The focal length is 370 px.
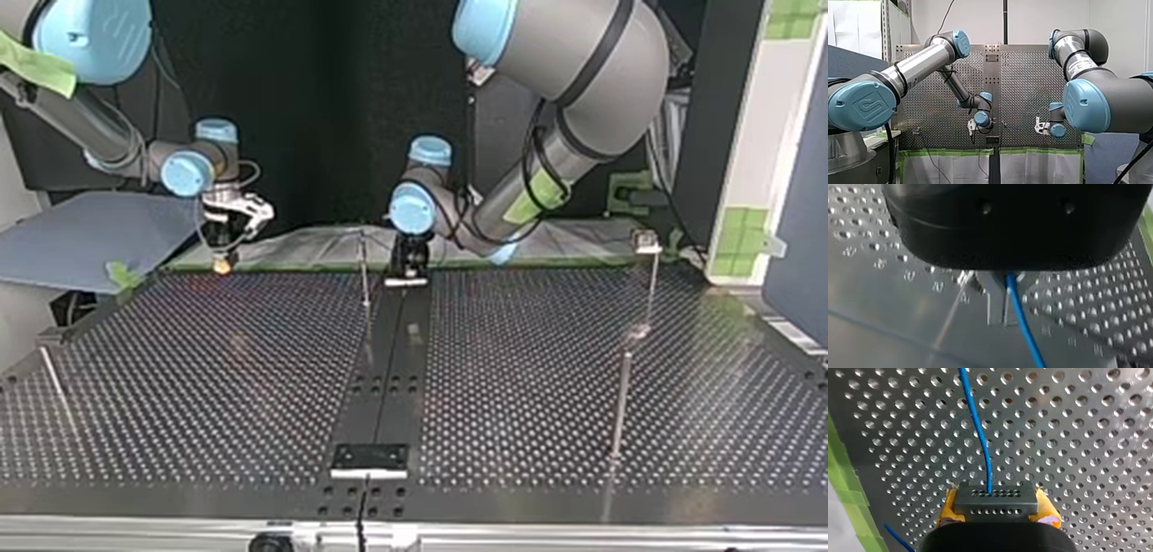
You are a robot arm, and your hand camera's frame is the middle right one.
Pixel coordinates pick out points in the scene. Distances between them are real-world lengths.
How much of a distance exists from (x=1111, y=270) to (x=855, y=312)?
0.855 ft

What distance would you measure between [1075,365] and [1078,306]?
0.228 ft

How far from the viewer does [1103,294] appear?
12.87 inches

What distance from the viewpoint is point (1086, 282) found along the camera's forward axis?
334mm

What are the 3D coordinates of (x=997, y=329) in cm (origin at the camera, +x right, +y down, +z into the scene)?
(0.5, 3.4, 23.5)

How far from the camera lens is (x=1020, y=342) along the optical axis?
0.766ft

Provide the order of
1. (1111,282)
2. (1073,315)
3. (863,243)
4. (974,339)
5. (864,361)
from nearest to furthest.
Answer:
(864,361)
(974,339)
(863,243)
(1073,315)
(1111,282)

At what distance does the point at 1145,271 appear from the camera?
1.331 ft

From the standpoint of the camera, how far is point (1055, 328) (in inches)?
10.29

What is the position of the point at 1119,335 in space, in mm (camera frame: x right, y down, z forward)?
(98, 46, 287)

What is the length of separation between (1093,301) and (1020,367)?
0.121 m

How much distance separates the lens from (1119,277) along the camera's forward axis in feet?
1.202

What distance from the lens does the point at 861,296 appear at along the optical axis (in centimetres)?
21.0

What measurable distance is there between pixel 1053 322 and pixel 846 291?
0.461 feet

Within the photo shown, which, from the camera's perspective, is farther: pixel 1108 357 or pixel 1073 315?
pixel 1073 315

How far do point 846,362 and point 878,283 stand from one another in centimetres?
6.3

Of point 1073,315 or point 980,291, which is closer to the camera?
point 980,291

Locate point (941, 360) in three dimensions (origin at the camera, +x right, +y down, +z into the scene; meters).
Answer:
(-0.026, 0.045, 0.197)

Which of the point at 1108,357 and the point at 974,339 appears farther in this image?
the point at 1108,357

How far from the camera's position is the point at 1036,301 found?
0.277 m

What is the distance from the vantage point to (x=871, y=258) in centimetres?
24.0

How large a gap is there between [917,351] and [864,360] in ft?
0.093

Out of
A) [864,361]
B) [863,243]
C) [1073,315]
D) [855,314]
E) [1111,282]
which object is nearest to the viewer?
[864,361]
